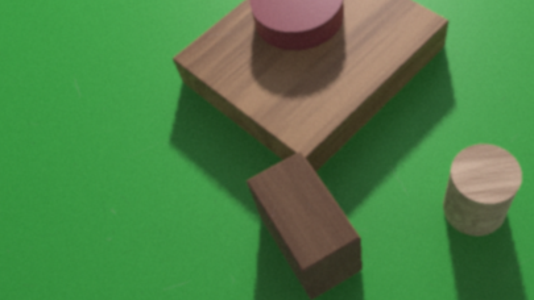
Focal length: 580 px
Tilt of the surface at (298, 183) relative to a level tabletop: 0°
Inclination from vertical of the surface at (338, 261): 0°
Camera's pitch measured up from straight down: 33°
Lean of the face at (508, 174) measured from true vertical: 90°
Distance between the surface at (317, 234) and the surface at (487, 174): 7.6 centimetres
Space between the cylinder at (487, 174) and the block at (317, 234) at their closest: 4.7 centimetres
